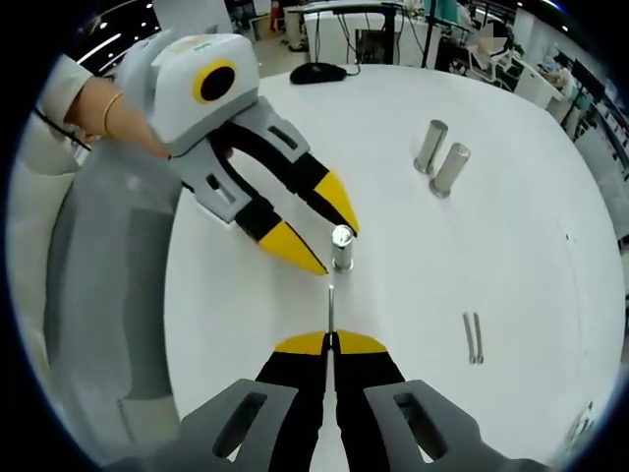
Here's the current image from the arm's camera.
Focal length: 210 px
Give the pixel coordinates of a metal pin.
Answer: column 341, row 245
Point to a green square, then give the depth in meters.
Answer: I don't see a green square.
